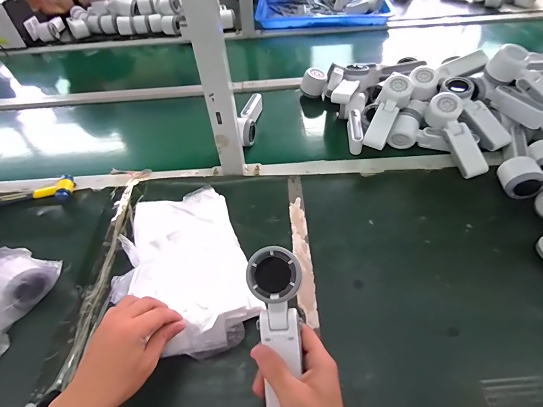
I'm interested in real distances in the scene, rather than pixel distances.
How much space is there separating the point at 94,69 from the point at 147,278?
121.4cm

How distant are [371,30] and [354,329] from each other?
102.3 cm

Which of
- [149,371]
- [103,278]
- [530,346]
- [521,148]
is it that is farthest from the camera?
[521,148]

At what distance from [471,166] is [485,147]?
7.9 cm

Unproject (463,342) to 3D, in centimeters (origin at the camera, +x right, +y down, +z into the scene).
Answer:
(24.6, 17.8, 41.4)

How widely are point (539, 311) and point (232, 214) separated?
0.448m

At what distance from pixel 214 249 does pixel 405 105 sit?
48.7 cm

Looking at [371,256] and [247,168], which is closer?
[371,256]

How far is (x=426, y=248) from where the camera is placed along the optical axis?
1.656ft

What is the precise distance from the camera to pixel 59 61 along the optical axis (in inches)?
45.86

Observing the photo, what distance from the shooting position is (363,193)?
58.7 cm

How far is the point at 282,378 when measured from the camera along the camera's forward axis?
0.309 metres

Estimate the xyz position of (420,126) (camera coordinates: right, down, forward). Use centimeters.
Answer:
(30.7, -15.8, 65.6)

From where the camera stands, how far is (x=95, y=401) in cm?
30.3

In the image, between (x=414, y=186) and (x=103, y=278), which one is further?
(x=414, y=186)

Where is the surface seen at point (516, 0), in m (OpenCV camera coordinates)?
(0.850, -0.703, 1.097)

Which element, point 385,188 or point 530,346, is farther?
point 385,188

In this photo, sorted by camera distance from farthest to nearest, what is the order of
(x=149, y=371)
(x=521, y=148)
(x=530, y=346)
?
(x=521, y=148), (x=530, y=346), (x=149, y=371)

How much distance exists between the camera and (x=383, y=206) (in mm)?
567

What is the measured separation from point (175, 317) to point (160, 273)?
0.079 meters

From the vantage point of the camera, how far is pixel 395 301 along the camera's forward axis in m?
0.453

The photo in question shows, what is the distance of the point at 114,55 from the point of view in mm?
1260

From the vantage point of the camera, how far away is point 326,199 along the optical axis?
1.902 feet
